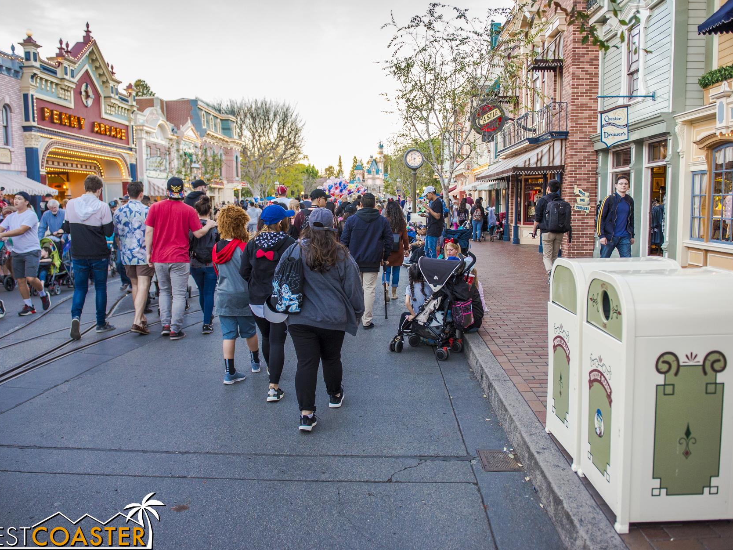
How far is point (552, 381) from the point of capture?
11.9 feet

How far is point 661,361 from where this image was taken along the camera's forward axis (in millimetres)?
2476

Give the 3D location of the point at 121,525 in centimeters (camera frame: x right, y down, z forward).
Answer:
(-136, 138, 311)

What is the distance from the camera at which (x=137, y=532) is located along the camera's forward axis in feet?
9.97

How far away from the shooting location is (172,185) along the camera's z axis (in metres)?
7.11

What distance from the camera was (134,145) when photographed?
112 ft

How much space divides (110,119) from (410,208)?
18.2 metres

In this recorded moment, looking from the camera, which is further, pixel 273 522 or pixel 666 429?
pixel 273 522

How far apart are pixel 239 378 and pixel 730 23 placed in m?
9.66

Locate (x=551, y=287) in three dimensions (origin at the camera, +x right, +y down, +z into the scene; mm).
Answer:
(1206, 79, 3592)

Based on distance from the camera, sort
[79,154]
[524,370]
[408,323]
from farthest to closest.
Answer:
[79,154] > [408,323] > [524,370]

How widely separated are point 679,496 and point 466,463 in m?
1.46

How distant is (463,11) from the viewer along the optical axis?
13.5m

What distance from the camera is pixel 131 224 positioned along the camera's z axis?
7.92 metres

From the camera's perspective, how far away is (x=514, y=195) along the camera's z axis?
25313 mm

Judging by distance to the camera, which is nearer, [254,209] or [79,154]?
[254,209]

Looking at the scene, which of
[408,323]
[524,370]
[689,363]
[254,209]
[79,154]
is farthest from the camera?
[79,154]

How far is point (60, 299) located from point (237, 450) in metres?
8.08

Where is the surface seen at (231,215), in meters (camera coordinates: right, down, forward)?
(-1.40, -0.62, 5.77)

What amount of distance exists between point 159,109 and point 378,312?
33837 millimetres

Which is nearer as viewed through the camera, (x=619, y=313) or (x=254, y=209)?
(x=619, y=313)

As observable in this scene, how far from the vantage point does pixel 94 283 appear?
745 cm

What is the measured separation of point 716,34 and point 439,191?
28602mm
